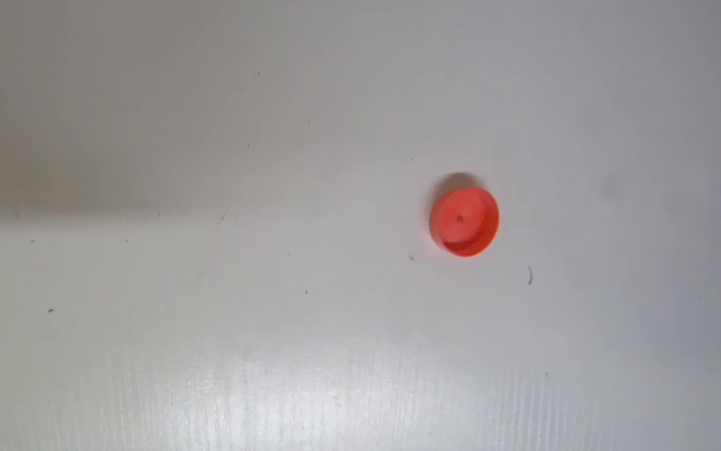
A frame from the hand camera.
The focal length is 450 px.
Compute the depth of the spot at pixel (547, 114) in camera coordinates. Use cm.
21.4 centimetres

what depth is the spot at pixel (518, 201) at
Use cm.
21.5 centimetres

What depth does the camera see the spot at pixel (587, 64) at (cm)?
21.8 centimetres

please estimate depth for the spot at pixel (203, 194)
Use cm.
16.6 centimetres

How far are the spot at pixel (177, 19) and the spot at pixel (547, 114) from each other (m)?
0.150 metres

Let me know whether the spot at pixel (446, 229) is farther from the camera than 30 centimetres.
No

